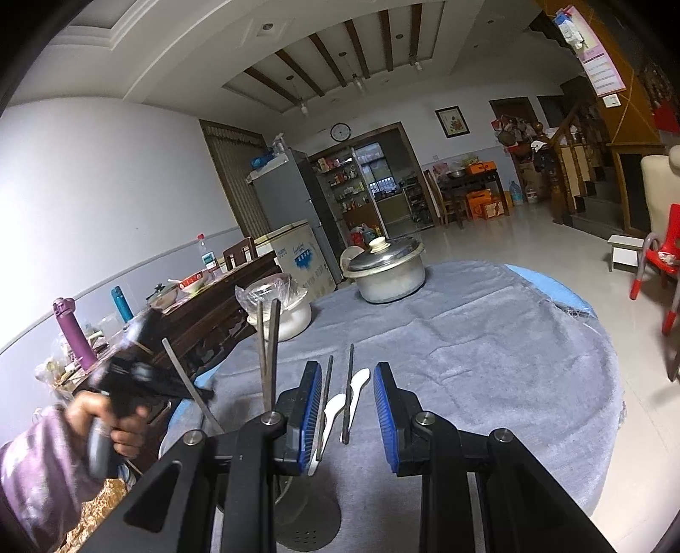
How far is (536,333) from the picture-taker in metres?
0.31

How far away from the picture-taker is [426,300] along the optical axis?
56.2 cm

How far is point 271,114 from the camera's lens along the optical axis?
10.411 feet

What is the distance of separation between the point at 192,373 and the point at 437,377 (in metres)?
0.61

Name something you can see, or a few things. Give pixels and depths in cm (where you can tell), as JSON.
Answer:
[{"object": "white bowl", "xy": [293, 321], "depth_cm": 64.7}, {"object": "lidded metal pot", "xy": [389, 268], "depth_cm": 57.9}, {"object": "dark holder", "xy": [306, 523], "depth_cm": 16.8}, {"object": "chopstick", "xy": [187, 385]}]

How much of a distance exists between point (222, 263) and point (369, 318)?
170.6 cm

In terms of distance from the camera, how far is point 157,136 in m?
1.55

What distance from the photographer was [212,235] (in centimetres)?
217.3

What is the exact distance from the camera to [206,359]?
66.7 centimetres

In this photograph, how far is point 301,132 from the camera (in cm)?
407.2

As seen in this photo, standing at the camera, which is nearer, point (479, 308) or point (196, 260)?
point (479, 308)

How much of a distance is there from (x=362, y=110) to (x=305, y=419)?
16.551ft

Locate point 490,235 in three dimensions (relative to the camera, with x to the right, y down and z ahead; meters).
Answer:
(1.788, -0.799, 2.773)

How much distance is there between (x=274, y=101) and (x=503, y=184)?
4.06 metres

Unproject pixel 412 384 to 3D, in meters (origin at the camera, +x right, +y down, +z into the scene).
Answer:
(0.094, 0.116, 0.340)

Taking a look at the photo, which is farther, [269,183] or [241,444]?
[269,183]

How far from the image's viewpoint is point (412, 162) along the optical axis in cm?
413.7

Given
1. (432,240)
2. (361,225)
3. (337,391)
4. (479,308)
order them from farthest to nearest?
(361,225) → (432,240) → (479,308) → (337,391)
